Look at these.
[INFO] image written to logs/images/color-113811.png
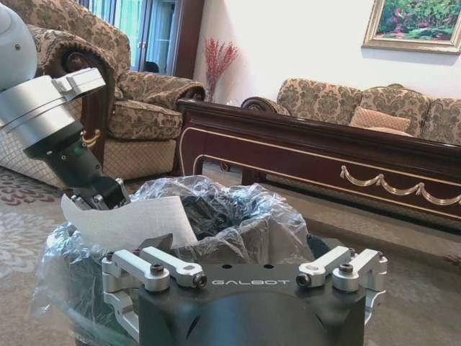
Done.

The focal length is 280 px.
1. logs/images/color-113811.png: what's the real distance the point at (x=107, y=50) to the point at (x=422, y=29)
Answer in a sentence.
I get 8.7 feet.
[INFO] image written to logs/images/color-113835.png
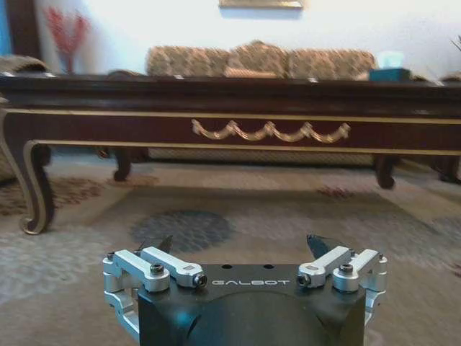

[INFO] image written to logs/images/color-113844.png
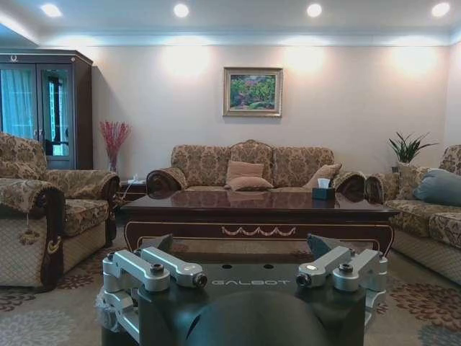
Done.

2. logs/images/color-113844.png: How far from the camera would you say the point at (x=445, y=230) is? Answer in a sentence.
The point at (x=445, y=230) sits about 5.8 feet away.
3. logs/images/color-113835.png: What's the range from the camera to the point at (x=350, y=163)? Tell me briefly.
Approximately 6.7 feet.
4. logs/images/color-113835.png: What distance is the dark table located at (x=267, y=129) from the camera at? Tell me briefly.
About 2.7 feet from the camera.
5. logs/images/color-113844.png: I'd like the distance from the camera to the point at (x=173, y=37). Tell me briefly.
Estimated at 12.4 feet.
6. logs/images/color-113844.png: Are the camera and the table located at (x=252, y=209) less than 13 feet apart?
yes
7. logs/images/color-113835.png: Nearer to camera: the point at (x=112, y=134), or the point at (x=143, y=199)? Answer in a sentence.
It looks like the point at (x=112, y=134) is nearer.
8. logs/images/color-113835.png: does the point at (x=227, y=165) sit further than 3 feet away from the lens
yes
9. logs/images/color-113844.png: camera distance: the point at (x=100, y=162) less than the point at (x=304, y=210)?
no
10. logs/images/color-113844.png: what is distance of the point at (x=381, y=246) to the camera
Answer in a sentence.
That's 5.8 feet.
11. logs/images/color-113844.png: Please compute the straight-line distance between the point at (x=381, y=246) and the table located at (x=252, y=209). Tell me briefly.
approx 2.8 feet
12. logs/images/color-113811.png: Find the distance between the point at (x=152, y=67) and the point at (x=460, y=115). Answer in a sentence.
It comes to 9.9 feet.
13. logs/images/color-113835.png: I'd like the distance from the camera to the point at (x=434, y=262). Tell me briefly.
Roughly 2.7 feet.
